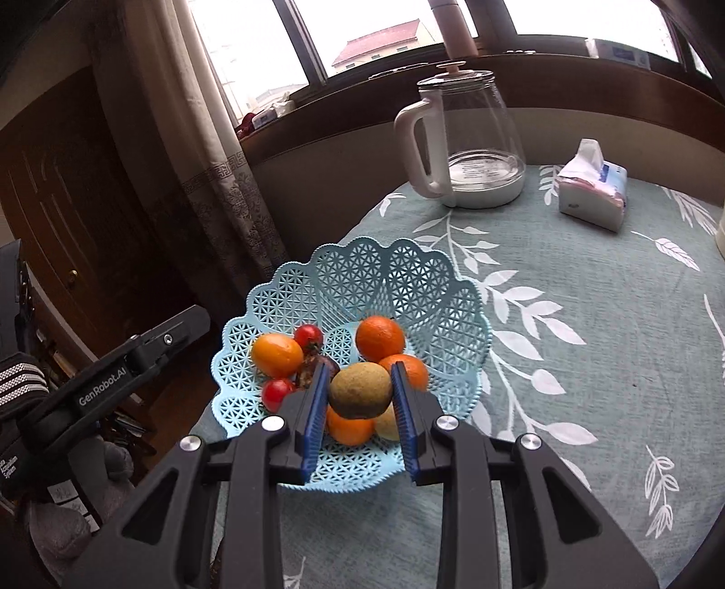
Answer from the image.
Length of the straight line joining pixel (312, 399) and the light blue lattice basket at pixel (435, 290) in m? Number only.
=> 0.162
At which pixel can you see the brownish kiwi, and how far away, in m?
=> (360, 391), 0.108 metres
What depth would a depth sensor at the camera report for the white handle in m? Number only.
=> 0.312
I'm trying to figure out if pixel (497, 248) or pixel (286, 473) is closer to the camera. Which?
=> pixel (286, 473)
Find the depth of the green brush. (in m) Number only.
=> not in view
